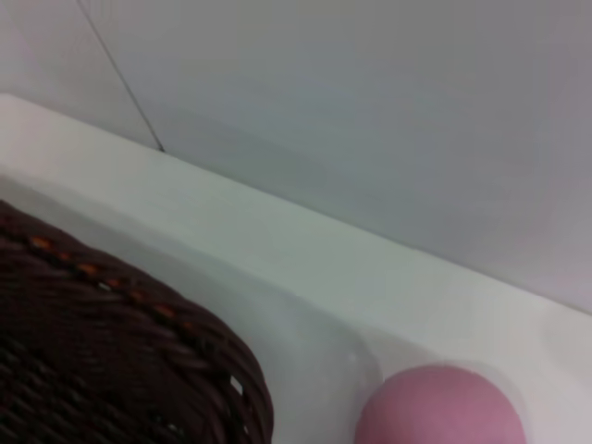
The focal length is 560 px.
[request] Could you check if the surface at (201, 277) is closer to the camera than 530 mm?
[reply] Yes
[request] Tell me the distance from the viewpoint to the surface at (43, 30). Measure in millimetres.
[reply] Roughly 266 mm from the viewpoint.
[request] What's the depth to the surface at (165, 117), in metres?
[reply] Looks like 0.284 m.
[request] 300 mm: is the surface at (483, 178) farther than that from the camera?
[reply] No
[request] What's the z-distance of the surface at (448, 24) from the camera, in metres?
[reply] Estimated at 0.151 m.
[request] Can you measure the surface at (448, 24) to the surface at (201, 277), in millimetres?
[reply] It comes to 188 mm.
